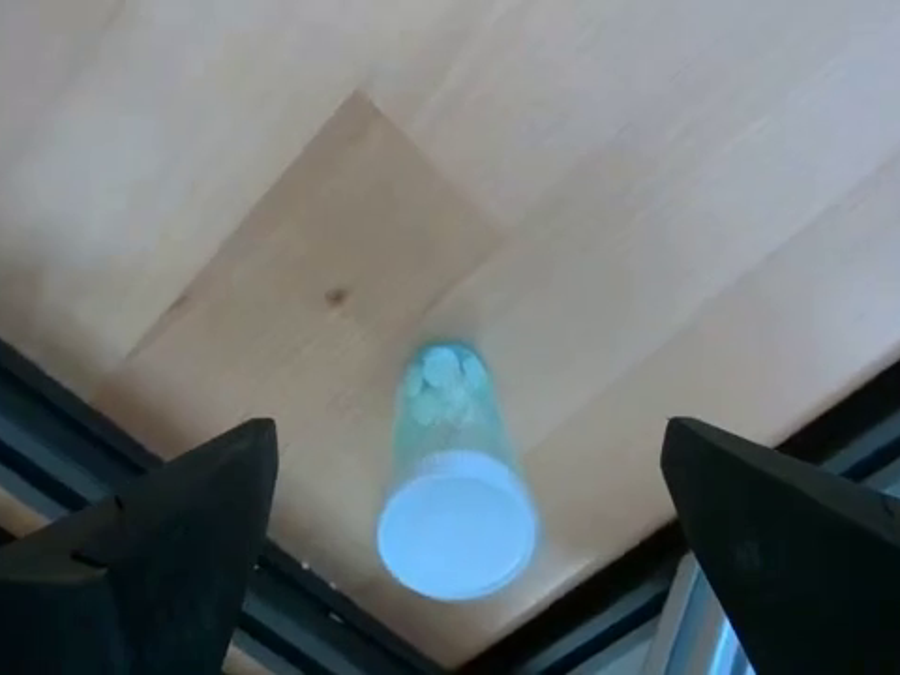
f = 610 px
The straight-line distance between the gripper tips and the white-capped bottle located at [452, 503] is 15 millimeters.
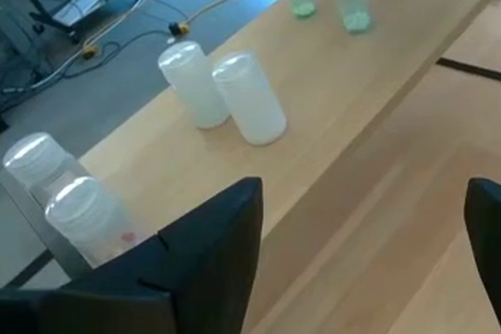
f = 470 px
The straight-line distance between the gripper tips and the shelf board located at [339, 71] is 265 millimeters.
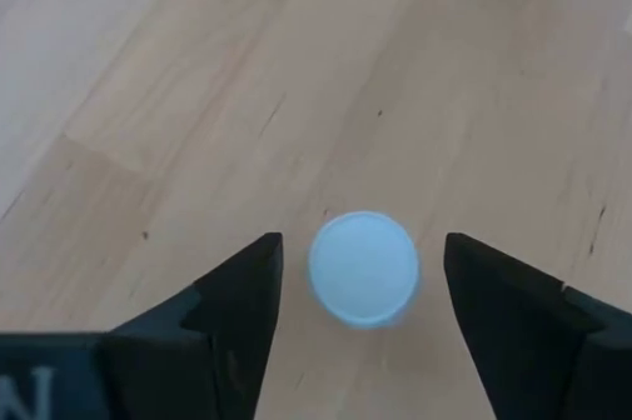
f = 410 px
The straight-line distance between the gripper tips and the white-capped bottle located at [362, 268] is 15 millimeters.
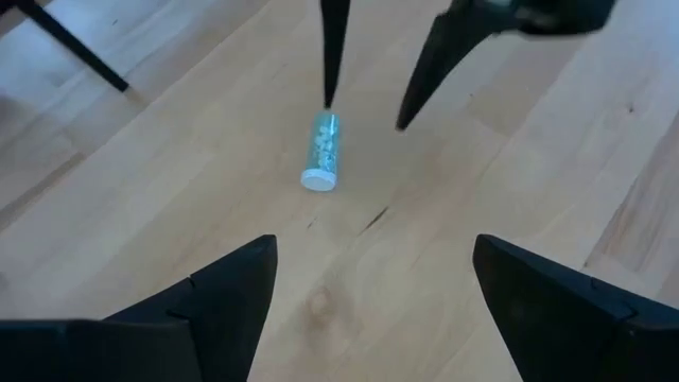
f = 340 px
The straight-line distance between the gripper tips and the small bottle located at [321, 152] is 173 millimeters.
